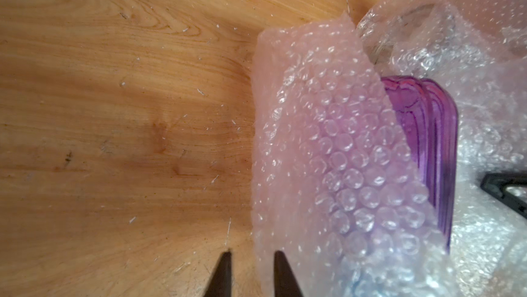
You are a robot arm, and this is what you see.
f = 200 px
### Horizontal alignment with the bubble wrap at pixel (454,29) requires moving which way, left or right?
right

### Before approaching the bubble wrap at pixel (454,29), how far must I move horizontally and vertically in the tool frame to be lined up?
0.185 m right / 0.093 m up

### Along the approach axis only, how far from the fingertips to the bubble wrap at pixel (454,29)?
0.151 m

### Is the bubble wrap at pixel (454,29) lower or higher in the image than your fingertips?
higher

